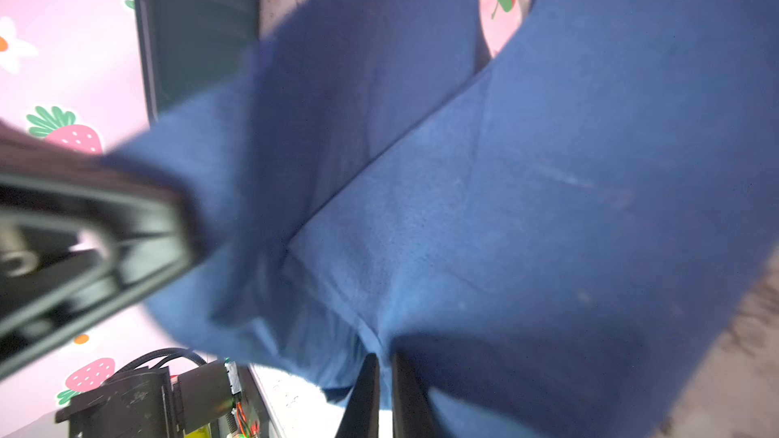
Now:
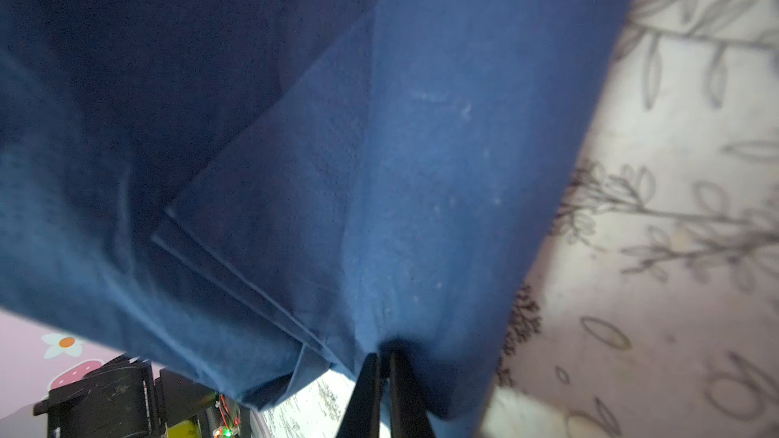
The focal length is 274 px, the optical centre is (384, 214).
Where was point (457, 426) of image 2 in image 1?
out of view
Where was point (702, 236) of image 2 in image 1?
out of view
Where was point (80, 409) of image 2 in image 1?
[100, 416]
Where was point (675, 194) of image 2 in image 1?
out of view
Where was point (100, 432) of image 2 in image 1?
out of view
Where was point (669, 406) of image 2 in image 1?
out of view
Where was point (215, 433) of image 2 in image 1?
out of view
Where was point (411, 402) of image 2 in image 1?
on the gripper
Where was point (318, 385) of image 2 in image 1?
hidden
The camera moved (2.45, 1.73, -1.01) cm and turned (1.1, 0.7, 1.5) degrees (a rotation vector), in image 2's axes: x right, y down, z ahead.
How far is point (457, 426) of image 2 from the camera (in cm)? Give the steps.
Same point in image 1: out of view, so can't triangulate
Estimated depth: about 8.0 cm
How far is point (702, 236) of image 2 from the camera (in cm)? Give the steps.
Same point in image 1: out of view, so can't triangulate
Estimated depth: about 4.3 cm
